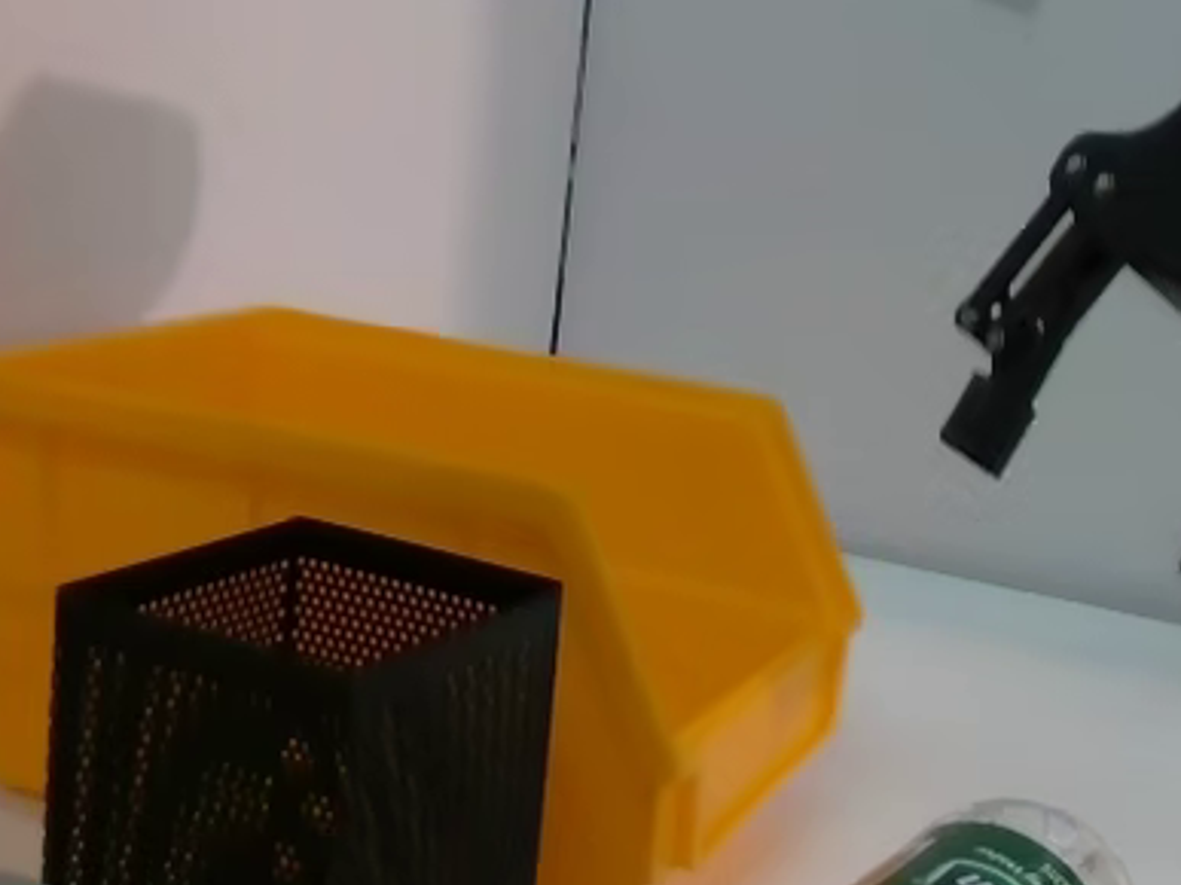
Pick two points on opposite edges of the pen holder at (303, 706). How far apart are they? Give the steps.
True span ≈ 9.7 cm
Edges: (49, 752), (546, 779)
Span in pixels = √((546 − 49)² + (779 − 752)²) = 498 px
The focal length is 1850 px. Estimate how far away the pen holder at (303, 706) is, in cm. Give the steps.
Depth = focal length × true span / span in pixels = 1850 × 9.7 / 498 = 36.0 cm
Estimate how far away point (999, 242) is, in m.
0.813
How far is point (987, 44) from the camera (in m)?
0.809
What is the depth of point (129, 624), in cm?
35.0
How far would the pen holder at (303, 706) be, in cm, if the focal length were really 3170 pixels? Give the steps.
Depth = focal length × true span / span in pixels = 3170 × 9.7 / 498 = 61.7 cm
